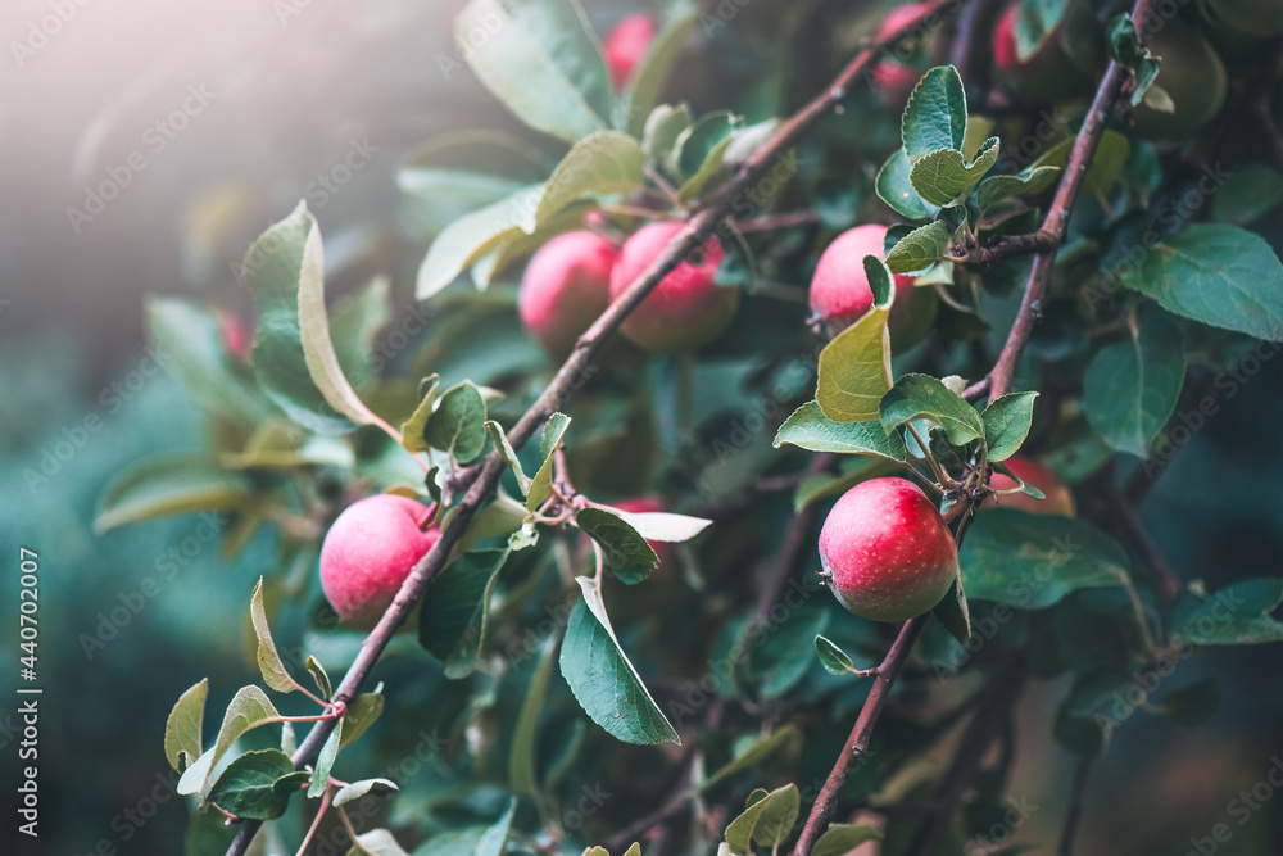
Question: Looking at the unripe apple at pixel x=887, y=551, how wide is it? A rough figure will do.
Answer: 5 centimeters

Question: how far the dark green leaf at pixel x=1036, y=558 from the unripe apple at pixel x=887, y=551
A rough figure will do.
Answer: 13 centimeters

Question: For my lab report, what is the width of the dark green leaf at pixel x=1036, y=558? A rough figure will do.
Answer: 4 centimeters

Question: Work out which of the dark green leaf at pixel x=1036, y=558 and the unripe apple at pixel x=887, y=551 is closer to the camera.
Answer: the unripe apple

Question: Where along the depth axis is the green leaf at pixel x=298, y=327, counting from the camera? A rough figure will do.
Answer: 56 centimeters

